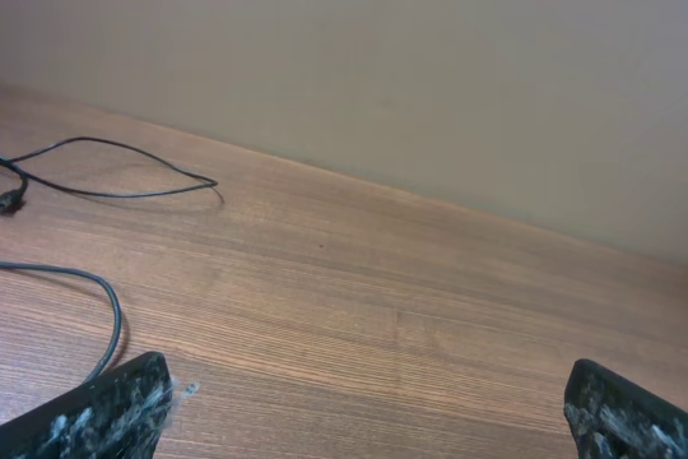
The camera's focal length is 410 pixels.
[INFO] claw tip to the small plug seen at (x=7, y=203) distance: 412mm.
